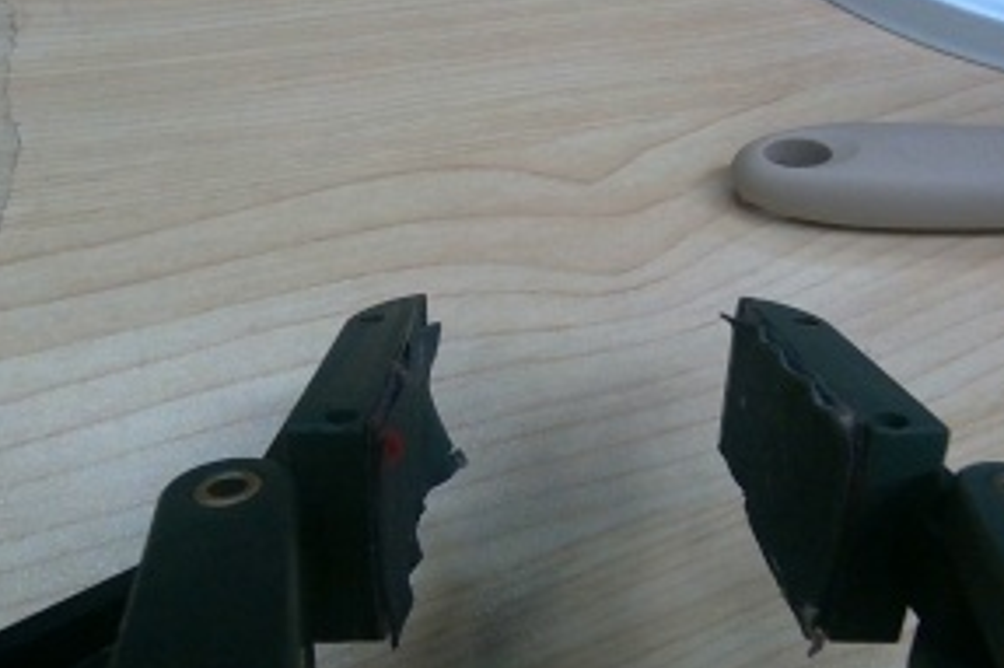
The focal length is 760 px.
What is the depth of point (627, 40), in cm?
20.2
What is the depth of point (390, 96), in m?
0.18
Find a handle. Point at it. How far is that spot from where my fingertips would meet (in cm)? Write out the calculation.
Where the fingertips would meet: pixel (578, 349), depth ~ 11.2 cm
Handle: pixel (914, 176), depth ~ 16.4 cm
Forward = object depth - fingertip depth = 16.4 - 11.2 = 5.2 cm
Right of the fingertips ~ 7.8 cm
Down from the fingertips ~ -3.7 cm
Straight-line distance = sqrt(forward**2 + right**2 + down**2) = sqrt(5.2**2 + 7.8**2 + (-3.7)**2) = 10.1 cm
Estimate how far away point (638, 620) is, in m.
0.13
